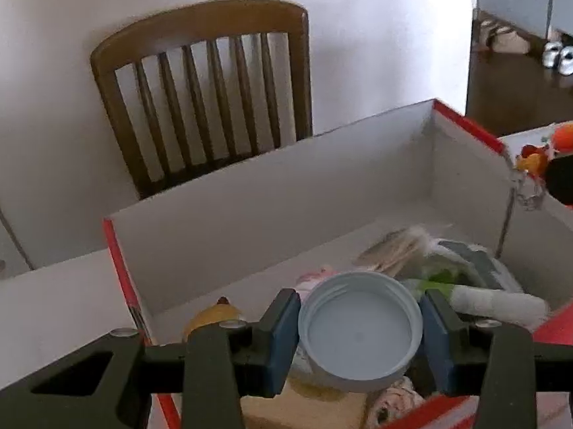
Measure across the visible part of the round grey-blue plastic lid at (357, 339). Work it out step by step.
Real size ≈ 3.8 cm
Opposite edges: (350, 392), (368, 270)
Size in the image = sqrt((368 - 350)^2 + (392 - 270)^2) = 123 px
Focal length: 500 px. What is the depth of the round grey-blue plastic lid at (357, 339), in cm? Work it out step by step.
Depth = focal length * real size / size in the image = 500 * 3.8 / 123 = 15.4 cm
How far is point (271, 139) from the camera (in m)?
1.118
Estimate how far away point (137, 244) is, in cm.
31.7
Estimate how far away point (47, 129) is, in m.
0.904
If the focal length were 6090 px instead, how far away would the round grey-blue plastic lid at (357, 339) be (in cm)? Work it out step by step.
Depth = focal length * real size / size in the image = 6090 * 3.8 / 123 = 188.1 cm
